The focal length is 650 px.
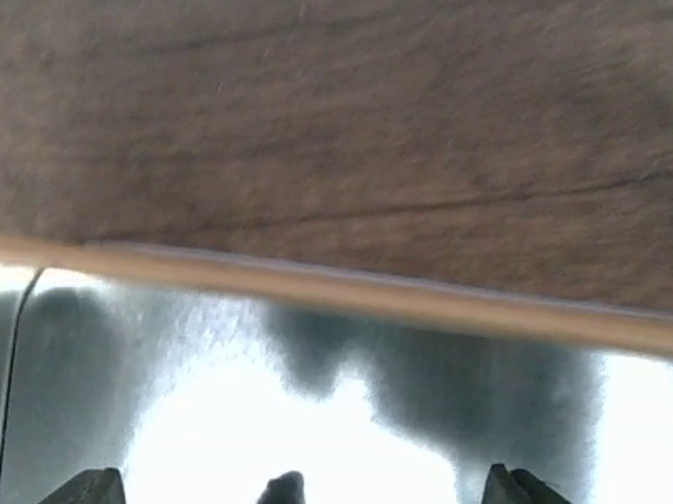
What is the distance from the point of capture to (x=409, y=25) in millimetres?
132

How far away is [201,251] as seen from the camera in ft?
0.448

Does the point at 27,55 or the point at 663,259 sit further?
the point at 27,55

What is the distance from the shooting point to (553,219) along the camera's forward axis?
126mm

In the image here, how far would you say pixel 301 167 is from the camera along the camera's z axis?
134 mm

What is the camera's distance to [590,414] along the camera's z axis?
121 millimetres

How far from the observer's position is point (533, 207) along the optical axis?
0.127 metres

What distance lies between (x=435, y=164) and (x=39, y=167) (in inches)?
3.42

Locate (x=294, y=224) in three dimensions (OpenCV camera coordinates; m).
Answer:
(-0.009, -0.006, 0.134)

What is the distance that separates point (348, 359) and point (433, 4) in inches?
2.84

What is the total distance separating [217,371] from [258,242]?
0.091 feet

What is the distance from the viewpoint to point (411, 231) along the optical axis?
0.427 feet

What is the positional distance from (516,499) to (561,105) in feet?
0.252

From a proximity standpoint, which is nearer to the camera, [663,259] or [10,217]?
[663,259]

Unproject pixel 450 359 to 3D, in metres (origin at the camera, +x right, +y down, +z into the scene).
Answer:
(0.021, 0.021, 0.126)

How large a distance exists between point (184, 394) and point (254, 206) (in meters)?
0.042

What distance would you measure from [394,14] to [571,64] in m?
0.035

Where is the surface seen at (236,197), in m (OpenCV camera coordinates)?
(-0.021, -0.011, 0.136)

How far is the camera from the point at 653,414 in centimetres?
12.0

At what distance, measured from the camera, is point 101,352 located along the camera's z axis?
0.448 ft
